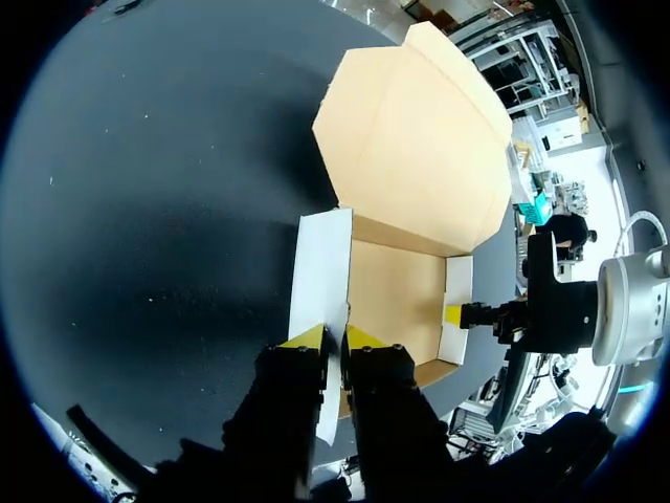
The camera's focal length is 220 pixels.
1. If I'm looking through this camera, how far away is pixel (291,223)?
0.163 m.
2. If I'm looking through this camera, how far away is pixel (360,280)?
0.188 m.
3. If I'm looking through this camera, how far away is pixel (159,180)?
0.113 m.
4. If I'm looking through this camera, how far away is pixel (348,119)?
0.104 m.
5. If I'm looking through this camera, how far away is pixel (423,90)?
0.111 m.
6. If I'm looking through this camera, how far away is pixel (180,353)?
0.111 m.
